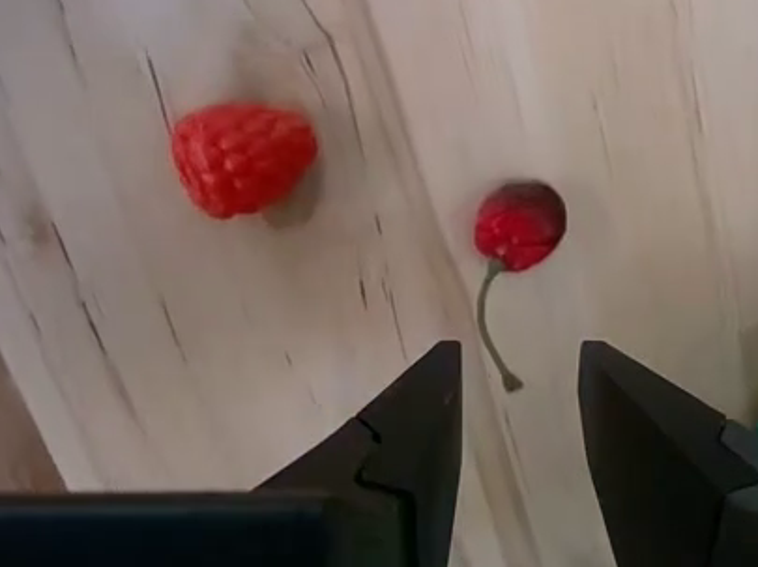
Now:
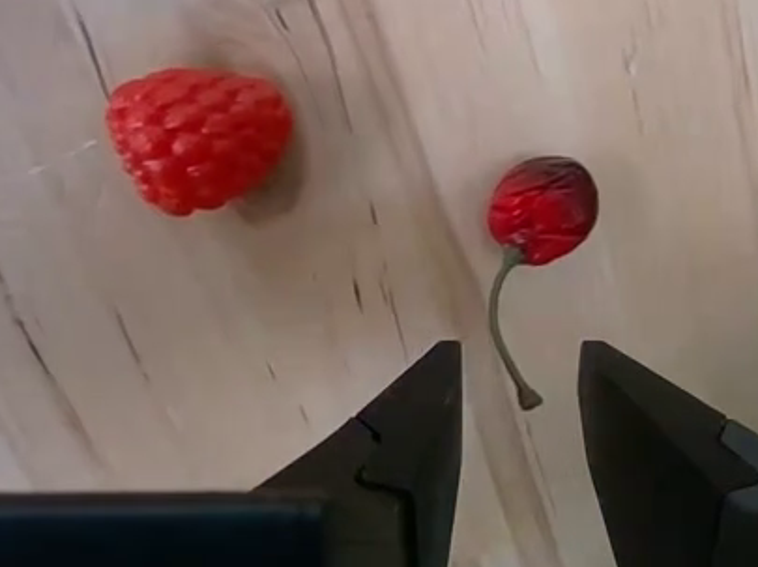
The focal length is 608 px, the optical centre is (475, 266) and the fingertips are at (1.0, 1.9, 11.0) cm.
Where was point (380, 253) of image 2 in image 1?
[383, 257]
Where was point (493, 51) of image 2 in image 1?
[481, 92]
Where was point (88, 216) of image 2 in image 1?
[148, 218]
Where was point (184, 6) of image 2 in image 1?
[231, 52]
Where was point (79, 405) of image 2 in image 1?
[126, 376]
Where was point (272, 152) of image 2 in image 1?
[299, 170]
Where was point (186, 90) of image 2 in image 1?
[235, 120]
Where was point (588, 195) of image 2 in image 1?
[557, 213]
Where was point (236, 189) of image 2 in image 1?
[269, 199]
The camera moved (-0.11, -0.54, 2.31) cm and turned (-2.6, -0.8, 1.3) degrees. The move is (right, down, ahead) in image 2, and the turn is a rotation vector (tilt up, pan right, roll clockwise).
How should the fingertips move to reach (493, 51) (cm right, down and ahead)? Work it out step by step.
Match in image 1: (481, 92)
Lens distortion: small, but there's too little parallax to triangulate reliably
Estimated depth ~ 12.4 cm
Right of the camera = (x - centre x) * depth / focal length = (493 - 475) * 12.4 / 608 = 0.4 cm
Down from the camera = (y - centre y) * depth / focal length = (51 - 266) * 12.4 / 608 = -4.4 cm
From the fingertips = (right, down, depth) - fingertips = (0.4, -4.4, 12.4) - (1.0, 1.9, 11.0) = (-0.6, -6.3, 1.4) cm
Is that point where the fingertips would close? no
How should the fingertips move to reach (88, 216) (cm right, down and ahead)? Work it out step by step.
Match in image 1: (148, 218)
Lens distortion: small
With the camera's turn undone = (148, 218) rotated by (2.6, 0.8, -1.3) degrees = (156, 198)
Parallax in x = 156 - 88 = 68 px
Pixels from centre = 156 - 475 = -319 px
Depth = (focal length * move right - pixels from centre * move ahead) / parallax = (608 * (-0.11) - (-319) * 2.31) / 68 = (-66.88 - (-736.89)) / 68 = 670.01 / 68 = 9.9 cm
Right of the camera = (x - centre x) * depth / focal length = (88 - 475) * 9.9 / 608 = -6.3 cm
Down from the camera = (y - centre y) * depth / focal length = (216 - 266) * 9.9 / 608 = -0.8 cm
From the fingertips = (right, down, depth) - fingertips = (-6.3, -0.8, 9.9) - (1.0, 1.9, 11.0) = (-7.3, -2.7, -1.1) cm
Is that point where the fingertips would close? no
